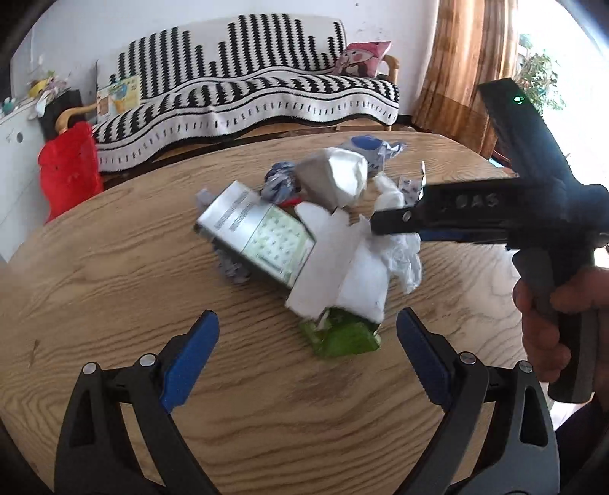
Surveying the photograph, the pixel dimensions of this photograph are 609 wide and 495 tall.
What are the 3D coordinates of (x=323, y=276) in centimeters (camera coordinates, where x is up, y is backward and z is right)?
(-1.9, -15.9, 1.3)

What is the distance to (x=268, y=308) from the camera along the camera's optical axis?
0.173 metres

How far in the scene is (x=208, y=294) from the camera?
17.7 cm

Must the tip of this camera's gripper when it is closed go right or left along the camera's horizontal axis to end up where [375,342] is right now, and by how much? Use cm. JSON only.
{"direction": "right", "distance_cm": 4.5}

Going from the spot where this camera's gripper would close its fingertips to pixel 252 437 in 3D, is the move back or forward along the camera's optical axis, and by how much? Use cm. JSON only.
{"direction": "back", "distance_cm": 2.3}

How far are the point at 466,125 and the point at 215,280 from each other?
2265 millimetres

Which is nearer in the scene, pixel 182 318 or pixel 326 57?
pixel 182 318

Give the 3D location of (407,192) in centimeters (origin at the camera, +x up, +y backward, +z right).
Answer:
(7.2, -27.7, 13.2)

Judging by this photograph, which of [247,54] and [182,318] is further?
[247,54]

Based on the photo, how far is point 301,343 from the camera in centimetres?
15.5

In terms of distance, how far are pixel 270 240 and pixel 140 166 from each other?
89.3cm

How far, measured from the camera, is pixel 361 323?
13.5cm

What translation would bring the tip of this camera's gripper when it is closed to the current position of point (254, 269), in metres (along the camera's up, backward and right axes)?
(0.020, -0.024, -0.034)

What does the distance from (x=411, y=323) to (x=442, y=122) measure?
2.355 meters

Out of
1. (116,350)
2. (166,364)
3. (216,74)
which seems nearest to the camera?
(166,364)

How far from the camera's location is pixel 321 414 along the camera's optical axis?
0.121 metres

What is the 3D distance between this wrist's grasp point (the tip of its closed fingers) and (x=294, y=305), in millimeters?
18

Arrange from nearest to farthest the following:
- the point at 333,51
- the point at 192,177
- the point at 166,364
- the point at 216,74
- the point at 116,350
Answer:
the point at 166,364
the point at 116,350
the point at 192,177
the point at 216,74
the point at 333,51

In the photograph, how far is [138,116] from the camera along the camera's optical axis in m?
0.629

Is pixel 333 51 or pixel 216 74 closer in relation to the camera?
pixel 216 74

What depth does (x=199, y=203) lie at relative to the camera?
0.760 feet

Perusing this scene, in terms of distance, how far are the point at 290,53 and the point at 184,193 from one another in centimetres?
134.4

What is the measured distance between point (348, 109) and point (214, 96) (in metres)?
0.574

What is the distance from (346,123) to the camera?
0.962m

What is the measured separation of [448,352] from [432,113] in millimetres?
2370

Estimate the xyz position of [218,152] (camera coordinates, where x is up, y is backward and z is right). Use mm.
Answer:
(160, -353, -146)

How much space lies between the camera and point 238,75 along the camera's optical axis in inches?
39.77
